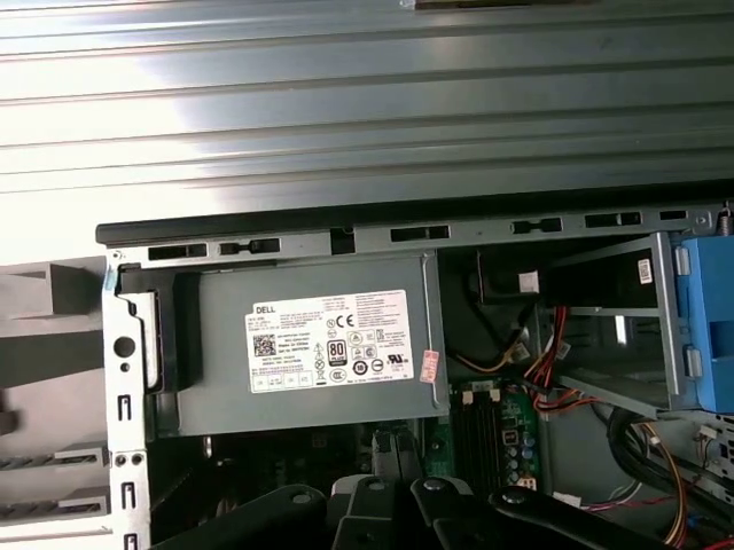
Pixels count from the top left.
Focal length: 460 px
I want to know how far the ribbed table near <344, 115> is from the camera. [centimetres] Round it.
38 centimetres
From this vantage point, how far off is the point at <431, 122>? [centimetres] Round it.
39 centimetres
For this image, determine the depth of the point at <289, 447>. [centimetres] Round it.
35 centimetres
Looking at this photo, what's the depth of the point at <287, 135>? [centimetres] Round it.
38 centimetres
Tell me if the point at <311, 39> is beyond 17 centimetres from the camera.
Yes
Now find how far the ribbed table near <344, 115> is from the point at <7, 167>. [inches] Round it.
11 inches
